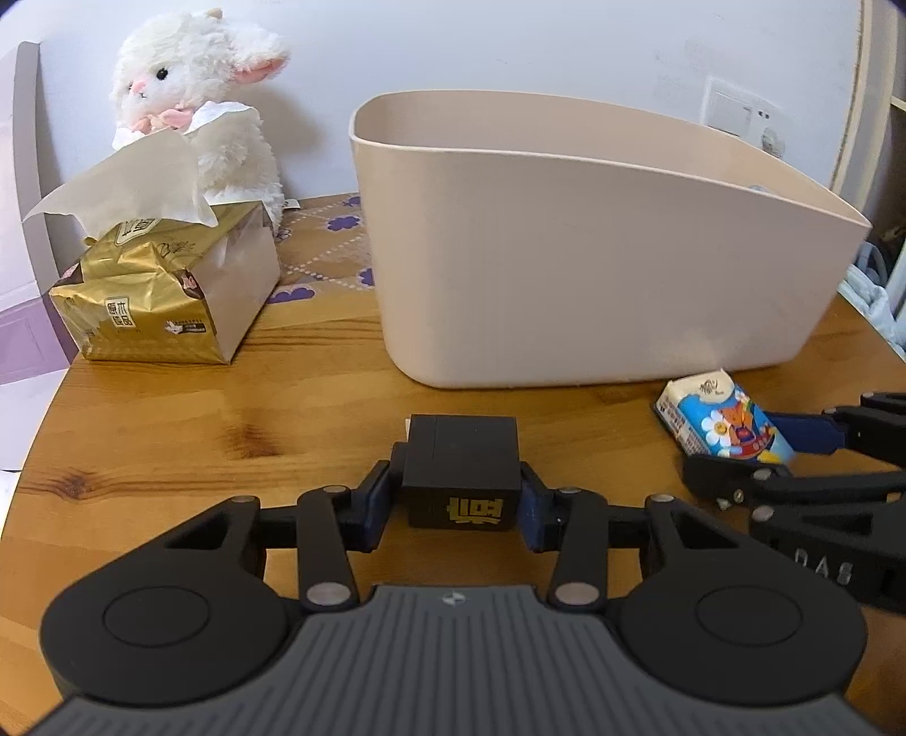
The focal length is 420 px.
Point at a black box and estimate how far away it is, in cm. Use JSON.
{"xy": [460, 474], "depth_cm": 13.0}
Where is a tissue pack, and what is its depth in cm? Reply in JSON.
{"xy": [709, 415], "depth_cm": 16.6}
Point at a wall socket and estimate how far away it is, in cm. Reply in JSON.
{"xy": [734, 111], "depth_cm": 39.2}
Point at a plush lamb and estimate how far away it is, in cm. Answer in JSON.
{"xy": [180, 65], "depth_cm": 19.9}
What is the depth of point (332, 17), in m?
0.279
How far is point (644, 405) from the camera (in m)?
0.203
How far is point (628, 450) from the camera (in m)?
0.183
